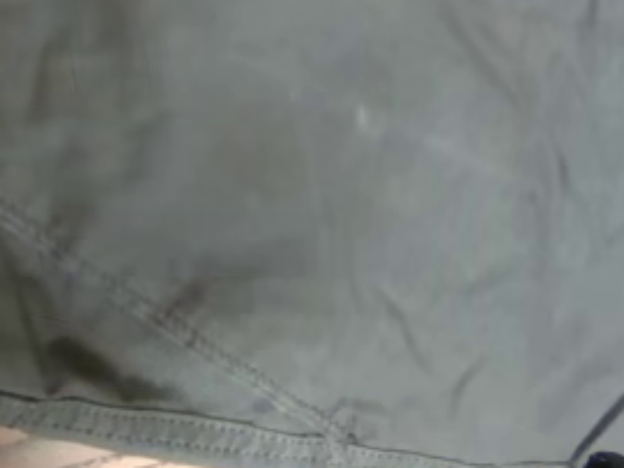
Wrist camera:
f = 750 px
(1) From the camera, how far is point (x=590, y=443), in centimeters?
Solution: around 28.4 centimeters
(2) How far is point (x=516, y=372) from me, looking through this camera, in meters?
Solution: around 0.263 meters
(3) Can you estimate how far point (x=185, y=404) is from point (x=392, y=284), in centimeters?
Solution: around 7.5 centimeters
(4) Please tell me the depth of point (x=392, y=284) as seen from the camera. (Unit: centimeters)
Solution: around 23.6 centimeters
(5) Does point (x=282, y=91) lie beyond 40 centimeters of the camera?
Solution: no
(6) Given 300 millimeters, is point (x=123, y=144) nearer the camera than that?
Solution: yes
